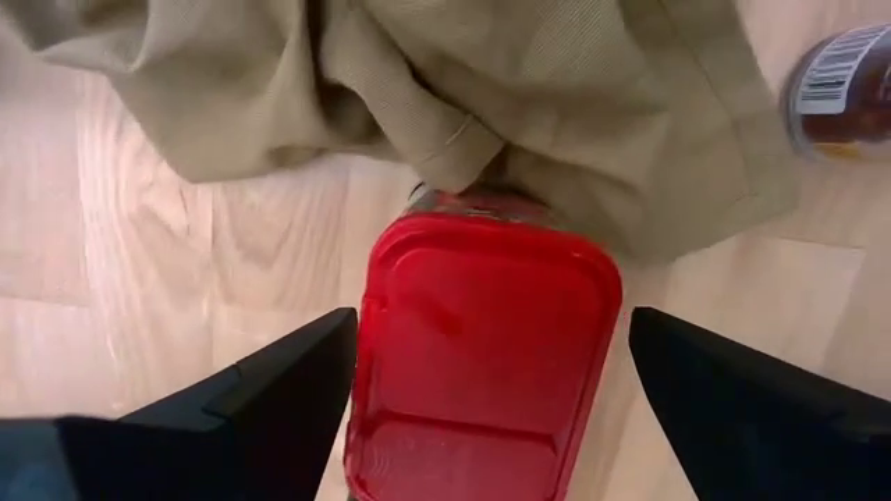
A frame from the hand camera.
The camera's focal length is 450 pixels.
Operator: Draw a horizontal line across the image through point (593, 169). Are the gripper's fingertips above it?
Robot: no
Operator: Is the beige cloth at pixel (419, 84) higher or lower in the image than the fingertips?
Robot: higher
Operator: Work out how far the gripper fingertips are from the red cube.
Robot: 30 mm
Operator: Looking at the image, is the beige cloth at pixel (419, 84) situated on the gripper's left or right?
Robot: left
